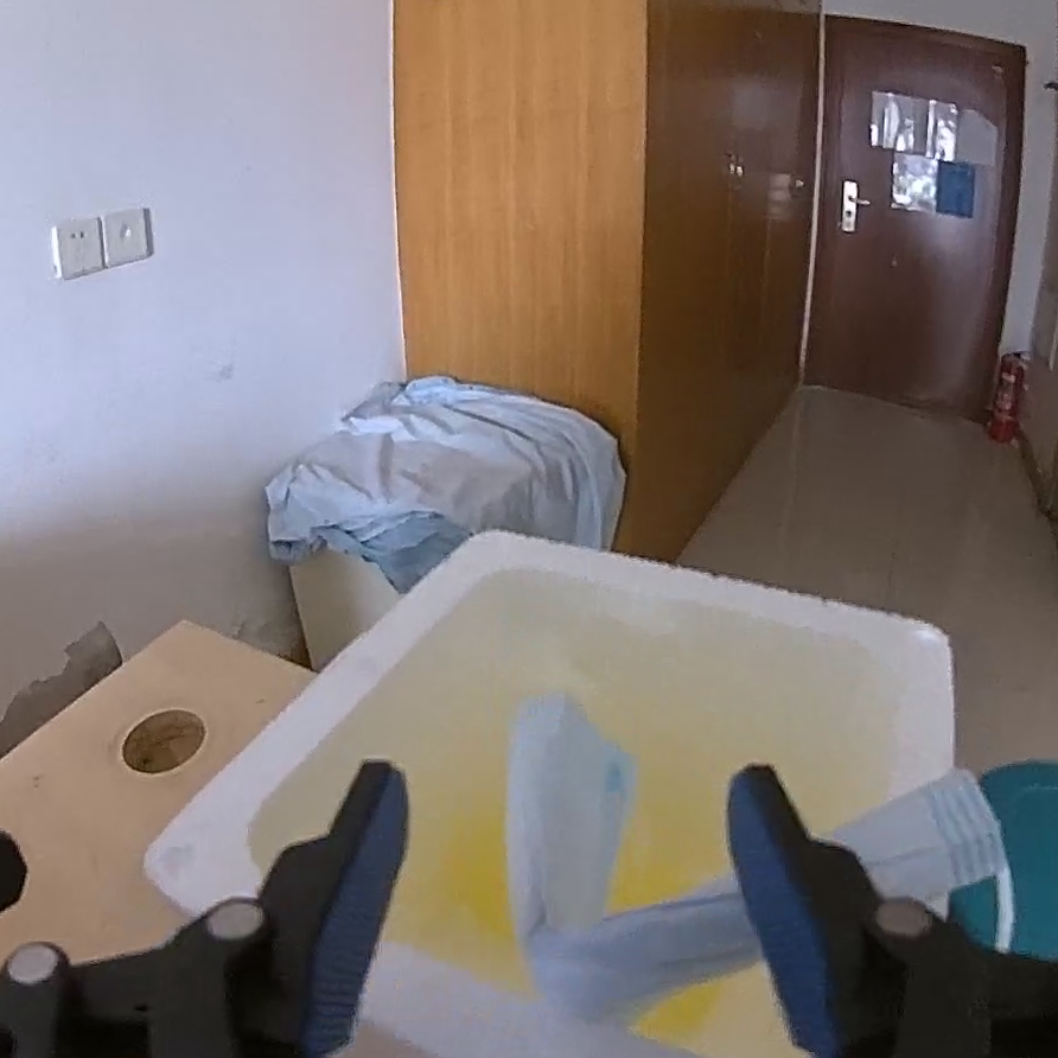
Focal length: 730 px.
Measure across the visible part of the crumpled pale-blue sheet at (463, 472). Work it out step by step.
True size ~ 72.7 cm
Opposite edges: (268, 515), (617, 440)
Size in the image = sqrt((617 - 268)**2 + (515 - 440)**2) = 357 px
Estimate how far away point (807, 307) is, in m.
3.500
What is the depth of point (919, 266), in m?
3.126
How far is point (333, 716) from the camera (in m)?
0.193
